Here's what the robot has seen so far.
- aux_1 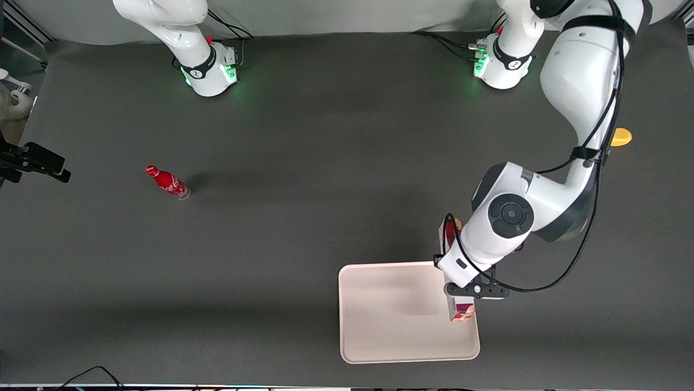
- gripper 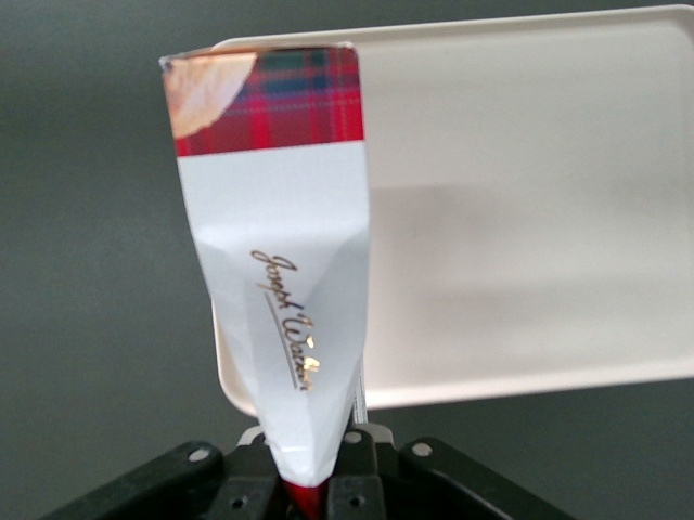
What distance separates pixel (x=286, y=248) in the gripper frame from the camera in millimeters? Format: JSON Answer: {"result_mm": 90}
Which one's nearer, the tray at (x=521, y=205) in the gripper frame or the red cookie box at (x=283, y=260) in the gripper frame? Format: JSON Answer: {"result": "red cookie box"}
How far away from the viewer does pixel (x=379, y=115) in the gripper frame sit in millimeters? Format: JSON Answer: {"result_mm": 311}
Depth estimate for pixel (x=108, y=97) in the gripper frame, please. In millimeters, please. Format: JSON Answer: {"result_mm": 307}
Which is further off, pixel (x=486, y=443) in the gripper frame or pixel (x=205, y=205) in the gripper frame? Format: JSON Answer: {"result": "pixel (x=486, y=443) in the gripper frame"}
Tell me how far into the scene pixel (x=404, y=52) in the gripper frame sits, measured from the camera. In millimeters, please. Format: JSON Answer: {"result_mm": 311}
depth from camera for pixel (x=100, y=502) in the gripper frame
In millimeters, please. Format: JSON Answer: {"result_mm": 91}
